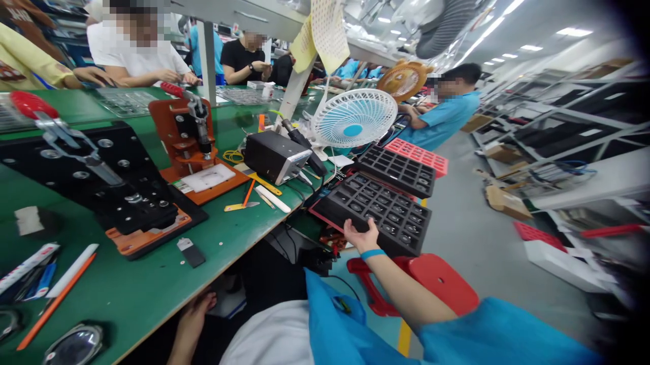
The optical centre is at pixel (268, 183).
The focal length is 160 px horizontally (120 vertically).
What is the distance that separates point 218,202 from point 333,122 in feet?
1.38

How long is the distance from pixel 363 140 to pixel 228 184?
45.8 centimetres

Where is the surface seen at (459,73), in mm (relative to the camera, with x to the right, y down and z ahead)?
(1333, -1020, 1108)

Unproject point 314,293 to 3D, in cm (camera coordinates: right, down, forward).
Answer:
(10.7, 35.3, 37.6)

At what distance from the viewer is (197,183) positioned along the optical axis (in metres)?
0.39

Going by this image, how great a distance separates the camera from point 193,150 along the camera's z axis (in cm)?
34.3

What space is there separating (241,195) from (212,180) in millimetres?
90

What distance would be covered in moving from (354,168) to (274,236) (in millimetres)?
782

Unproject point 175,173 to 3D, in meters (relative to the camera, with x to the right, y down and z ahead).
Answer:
(-0.235, -0.028, 0.394)

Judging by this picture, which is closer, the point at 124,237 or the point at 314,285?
the point at 124,237

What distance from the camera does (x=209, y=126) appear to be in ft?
1.10

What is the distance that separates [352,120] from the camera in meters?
0.42

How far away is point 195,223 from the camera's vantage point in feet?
1.09

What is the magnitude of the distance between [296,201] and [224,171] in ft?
0.74

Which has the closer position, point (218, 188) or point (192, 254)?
point (192, 254)

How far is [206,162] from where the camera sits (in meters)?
0.35

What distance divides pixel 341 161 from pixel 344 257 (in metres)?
0.96

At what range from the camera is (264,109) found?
3.640 feet

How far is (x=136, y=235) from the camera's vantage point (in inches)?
11.05

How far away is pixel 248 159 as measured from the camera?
48.3 cm
